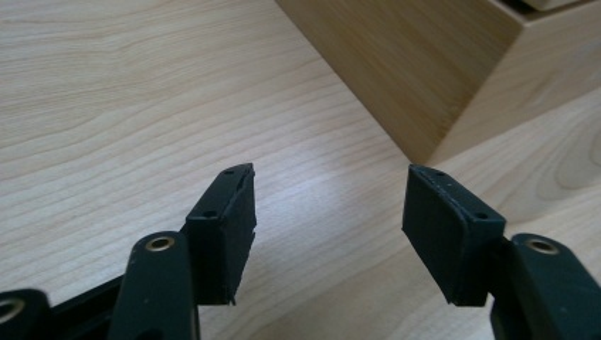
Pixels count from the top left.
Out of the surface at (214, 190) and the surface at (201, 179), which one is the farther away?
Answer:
The surface at (201, 179)
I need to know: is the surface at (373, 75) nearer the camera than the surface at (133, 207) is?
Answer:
No
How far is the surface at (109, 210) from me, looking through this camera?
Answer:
122 mm
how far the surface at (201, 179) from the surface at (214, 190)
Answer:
57 mm
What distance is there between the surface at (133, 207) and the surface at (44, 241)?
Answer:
32 mm
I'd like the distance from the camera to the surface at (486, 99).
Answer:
114 mm
